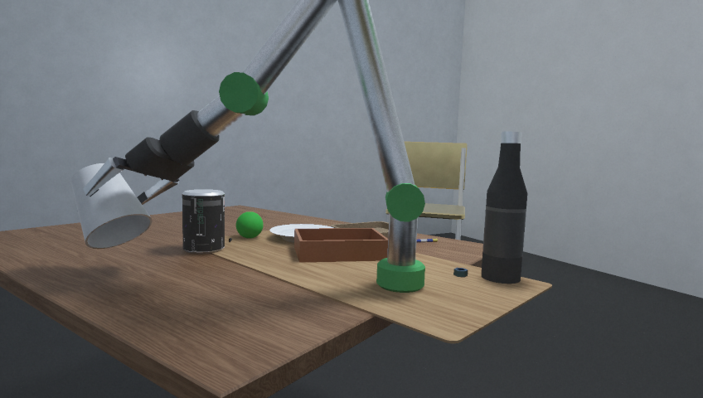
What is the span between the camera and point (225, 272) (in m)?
0.689

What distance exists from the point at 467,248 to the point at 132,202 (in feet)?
2.095

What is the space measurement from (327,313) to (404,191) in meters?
0.192

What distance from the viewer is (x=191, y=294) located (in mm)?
583

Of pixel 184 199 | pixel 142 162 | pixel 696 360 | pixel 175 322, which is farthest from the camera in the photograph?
pixel 696 360

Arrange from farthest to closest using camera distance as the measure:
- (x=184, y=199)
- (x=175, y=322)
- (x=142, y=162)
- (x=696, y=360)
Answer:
1. (x=696, y=360)
2. (x=184, y=199)
3. (x=142, y=162)
4. (x=175, y=322)

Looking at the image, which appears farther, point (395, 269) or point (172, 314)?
point (395, 269)

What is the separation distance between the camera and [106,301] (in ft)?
1.799

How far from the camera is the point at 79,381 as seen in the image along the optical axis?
1.445 metres

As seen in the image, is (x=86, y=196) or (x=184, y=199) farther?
(x=184, y=199)

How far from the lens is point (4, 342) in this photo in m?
1.699

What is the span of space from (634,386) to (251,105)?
5.476ft

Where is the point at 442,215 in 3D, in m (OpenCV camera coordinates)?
(0.495, 0.088, 2.383)

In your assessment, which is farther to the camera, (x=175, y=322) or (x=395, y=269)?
(x=395, y=269)

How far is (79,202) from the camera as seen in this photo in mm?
620

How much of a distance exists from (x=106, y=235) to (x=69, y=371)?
3.819 feet

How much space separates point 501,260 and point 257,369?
42.0 centimetres

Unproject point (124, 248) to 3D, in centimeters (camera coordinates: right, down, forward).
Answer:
(-42.6, 9.3, 82.0)

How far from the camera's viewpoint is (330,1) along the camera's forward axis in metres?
0.588

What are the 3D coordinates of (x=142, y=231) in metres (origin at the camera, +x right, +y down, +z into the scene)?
(-0.326, 0.051, 0.679)

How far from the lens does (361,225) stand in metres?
1.063

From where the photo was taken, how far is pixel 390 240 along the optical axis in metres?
0.625

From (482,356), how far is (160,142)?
1526 mm
